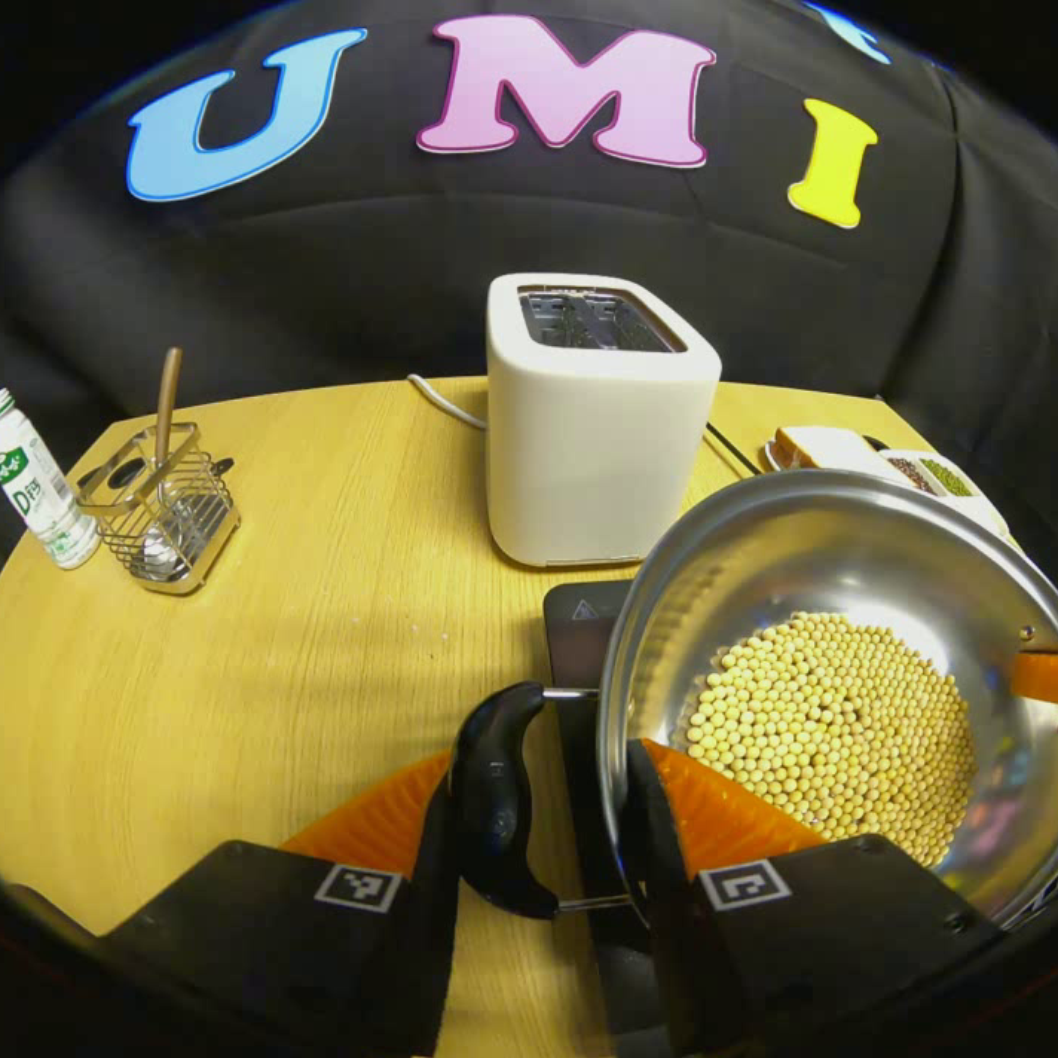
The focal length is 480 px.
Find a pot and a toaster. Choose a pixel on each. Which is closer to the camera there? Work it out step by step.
Pot: pixel (849, 714), depth ≈ 18.7 cm
Toaster: pixel (599, 424), depth ≈ 23.6 cm
Depths: 18.7 < 23.6
Answer: pot
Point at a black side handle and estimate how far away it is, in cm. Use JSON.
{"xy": [498, 795], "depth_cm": 10.5}
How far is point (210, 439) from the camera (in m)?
0.429
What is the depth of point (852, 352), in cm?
72.2
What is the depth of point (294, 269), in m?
0.447
